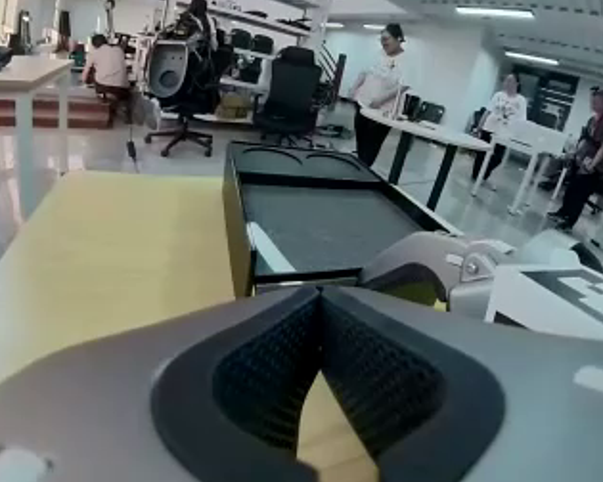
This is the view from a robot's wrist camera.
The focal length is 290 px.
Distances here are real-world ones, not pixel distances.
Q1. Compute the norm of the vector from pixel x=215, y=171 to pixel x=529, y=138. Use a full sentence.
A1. The actual distance between pixel x=215, y=171 and pixel x=529, y=138 is close to 8.882 metres.

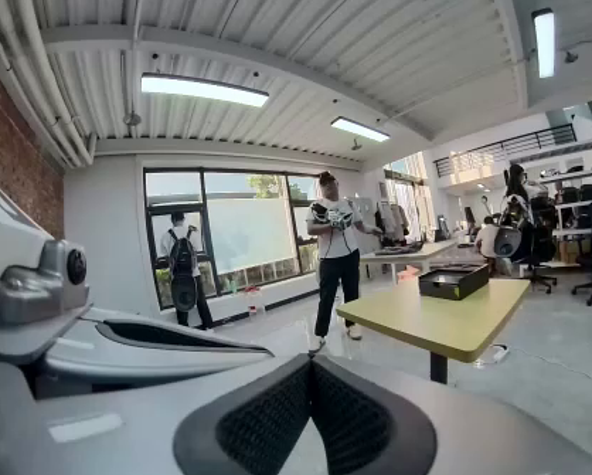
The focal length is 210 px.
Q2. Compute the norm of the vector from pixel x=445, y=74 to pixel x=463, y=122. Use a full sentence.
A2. The actual distance between pixel x=445, y=74 and pixel x=463, y=122 is close to 3.959 metres.

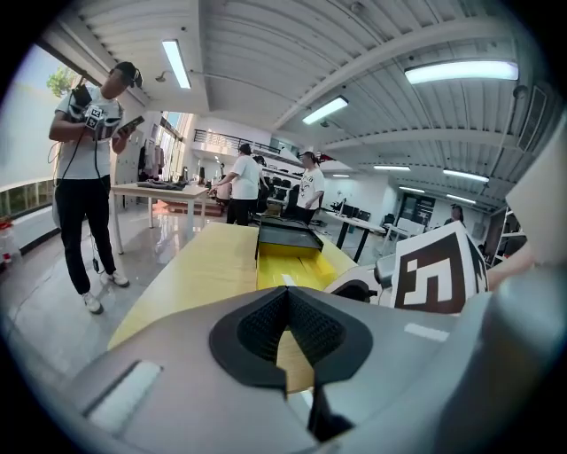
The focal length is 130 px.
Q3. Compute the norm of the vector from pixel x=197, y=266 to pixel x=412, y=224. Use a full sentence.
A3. The actual distance between pixel x=197, y=266 and pixel x=412, y=224 is close to 10.338 metres.

